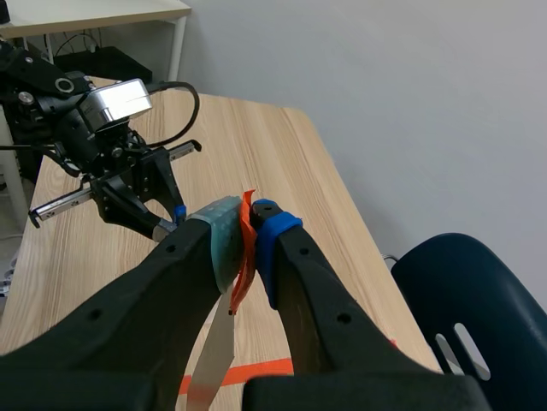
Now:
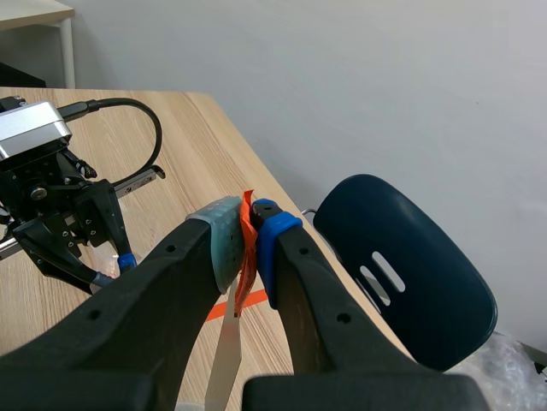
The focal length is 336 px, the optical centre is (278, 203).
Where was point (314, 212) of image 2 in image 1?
[395, 260]
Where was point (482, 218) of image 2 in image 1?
out of view
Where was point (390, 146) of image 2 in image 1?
[489, 199]
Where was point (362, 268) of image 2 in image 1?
[438, 336]
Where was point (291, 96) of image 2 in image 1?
[388, 125]
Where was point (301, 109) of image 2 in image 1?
[396, 141]
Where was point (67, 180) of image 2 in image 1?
moved
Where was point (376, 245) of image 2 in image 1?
[460, 314]
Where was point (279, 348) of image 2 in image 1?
out of view
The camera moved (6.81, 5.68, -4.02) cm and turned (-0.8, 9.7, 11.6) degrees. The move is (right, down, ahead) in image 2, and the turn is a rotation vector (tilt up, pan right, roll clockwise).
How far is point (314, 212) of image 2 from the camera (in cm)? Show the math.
Match in image 1: (395, 260)
Lens distortion: small
Corrected for the turn = (395, 260) rotated by (0.8, -9.7, -11.6) degrees = (342, 235)
Parallax in x = 342 - 314 = 28 px
Pixels from centre = 342 - 278 = 64 px
Depth = (focal length * move right - pixels from centre * move ahead) / parallax = (336 * 6.81 - 64 * (-4.02)) / 28 = (2288.16 - (-257.28)) / 28 = 2545.44 / 28 = 90.9 cm
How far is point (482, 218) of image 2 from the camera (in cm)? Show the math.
Match in image 1: out of view, so can't triangulate
Estimated depth ≈ 120.1 cm
